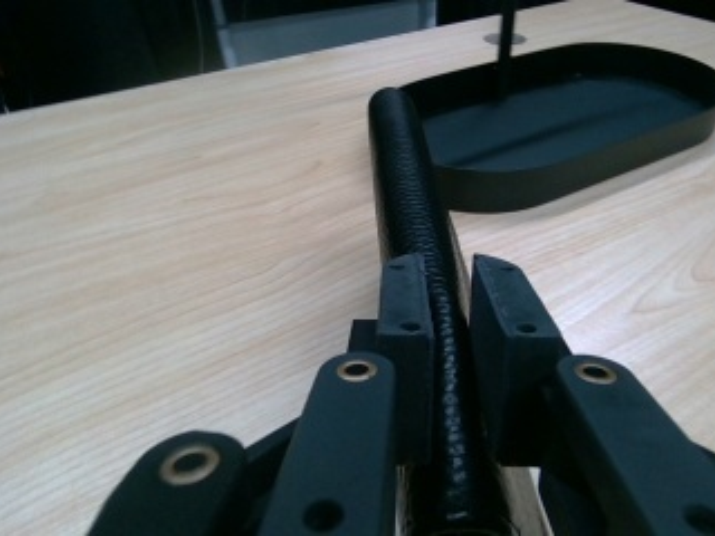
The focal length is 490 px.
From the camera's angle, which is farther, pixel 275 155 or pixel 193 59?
pixel 193 59

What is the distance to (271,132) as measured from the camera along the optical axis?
0.403m

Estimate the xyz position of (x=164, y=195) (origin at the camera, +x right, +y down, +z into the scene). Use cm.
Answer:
(-13.0, -4.9, 34.1)

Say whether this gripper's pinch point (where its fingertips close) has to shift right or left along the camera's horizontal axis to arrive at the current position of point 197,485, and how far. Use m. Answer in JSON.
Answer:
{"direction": "left", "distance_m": 0.037}

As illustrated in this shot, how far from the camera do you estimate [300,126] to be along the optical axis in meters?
0.407

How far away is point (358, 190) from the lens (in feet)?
1.071

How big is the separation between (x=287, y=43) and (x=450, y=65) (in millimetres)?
1333

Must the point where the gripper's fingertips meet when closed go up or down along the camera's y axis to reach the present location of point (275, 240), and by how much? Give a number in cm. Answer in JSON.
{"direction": "up", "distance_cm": 2.4}

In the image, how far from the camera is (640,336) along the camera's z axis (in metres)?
0.216

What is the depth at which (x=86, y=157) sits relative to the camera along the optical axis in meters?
0.390

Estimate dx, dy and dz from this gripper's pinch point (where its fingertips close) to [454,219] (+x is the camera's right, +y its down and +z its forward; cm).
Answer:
(4.0, -3.7, 18.2)

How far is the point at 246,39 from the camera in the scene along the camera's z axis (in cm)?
161.6

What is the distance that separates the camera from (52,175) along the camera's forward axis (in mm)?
373

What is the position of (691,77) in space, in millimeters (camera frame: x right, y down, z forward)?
(283, -162, 385)

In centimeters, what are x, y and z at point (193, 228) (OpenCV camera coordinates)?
(-10.0, -2.4, 30.8)

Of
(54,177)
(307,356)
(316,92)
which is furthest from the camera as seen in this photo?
(316,92)

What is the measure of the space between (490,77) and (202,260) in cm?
28.4

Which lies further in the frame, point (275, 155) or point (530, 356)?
point (275, 155)

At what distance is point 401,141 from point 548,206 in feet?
0.480

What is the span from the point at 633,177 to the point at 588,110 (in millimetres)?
104

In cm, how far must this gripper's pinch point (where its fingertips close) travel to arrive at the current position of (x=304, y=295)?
15.0

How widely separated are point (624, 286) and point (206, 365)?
0.210m

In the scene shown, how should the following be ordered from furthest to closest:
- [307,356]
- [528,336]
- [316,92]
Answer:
[316,92] → [307,356] → [528,336]

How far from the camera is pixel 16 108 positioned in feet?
5.614

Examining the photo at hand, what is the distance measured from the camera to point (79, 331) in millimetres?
249

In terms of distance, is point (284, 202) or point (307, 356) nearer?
point (307, 356)

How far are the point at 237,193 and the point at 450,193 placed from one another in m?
0.143
